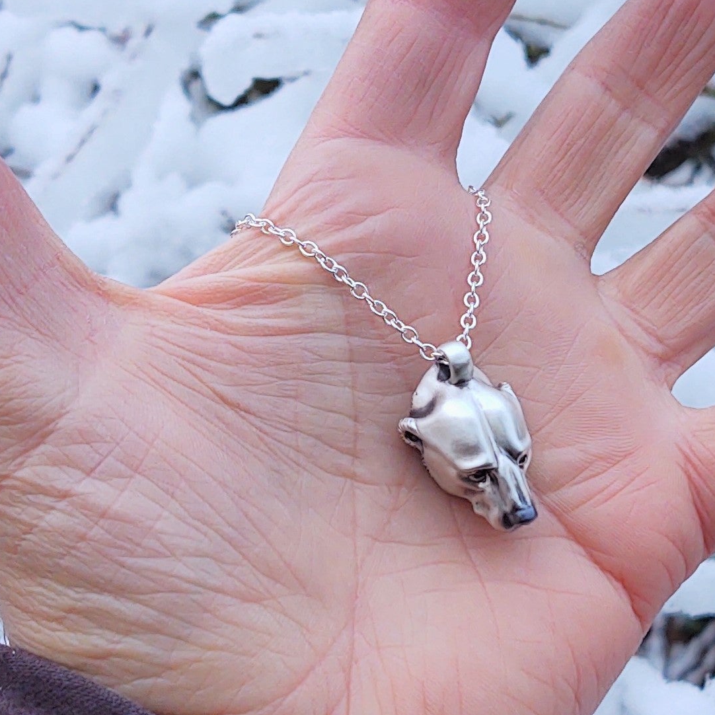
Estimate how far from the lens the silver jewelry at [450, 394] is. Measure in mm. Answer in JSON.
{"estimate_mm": 248}

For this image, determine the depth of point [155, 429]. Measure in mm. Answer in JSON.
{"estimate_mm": 231}

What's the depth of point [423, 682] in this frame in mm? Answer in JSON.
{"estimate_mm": 237}

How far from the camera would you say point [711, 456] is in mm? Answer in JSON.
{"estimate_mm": 260}

